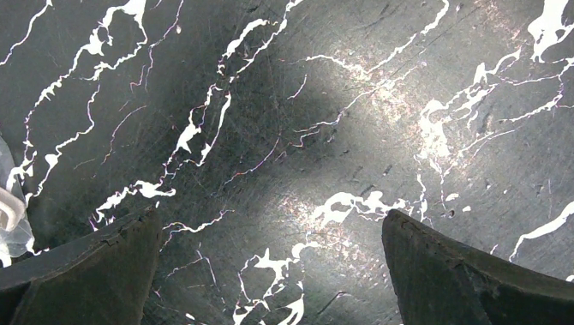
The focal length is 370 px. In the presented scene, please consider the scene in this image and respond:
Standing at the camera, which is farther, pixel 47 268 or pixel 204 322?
pixel 204 322

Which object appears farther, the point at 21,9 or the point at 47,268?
the point at 21,9

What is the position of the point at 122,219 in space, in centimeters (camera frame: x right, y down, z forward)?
(-5.7, 2.0, 12.5)

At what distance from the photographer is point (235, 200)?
0.689ft

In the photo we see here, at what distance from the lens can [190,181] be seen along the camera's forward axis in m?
0.207

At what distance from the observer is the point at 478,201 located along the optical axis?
21.1 cm

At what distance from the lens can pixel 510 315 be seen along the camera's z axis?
0.228 ft

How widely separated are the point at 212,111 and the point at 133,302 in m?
0.108

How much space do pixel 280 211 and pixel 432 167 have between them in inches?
3.45

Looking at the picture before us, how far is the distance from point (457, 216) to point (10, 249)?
0.876ft

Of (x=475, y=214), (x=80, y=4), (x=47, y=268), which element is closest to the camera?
(x=47, y=268)

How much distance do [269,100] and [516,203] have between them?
15.1 cm

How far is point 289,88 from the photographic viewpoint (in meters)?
0.194

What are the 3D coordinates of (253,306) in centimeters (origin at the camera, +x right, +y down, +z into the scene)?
(-2.1, 9.0, 22.8)

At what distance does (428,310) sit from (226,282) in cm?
14.5

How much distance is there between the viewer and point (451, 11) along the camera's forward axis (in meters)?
0.185

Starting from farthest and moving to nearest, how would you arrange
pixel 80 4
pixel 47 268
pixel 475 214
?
pixel 475 214 → pixel 80 4 → pixel 47 268

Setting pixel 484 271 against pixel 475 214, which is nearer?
pixel 484 271

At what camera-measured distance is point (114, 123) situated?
0.199m

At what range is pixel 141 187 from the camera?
208 millimetres

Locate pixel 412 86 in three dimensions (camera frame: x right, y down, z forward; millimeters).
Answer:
(65, -39, 194)

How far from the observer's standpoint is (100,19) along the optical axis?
18.5cm

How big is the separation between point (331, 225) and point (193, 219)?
3.15 inches
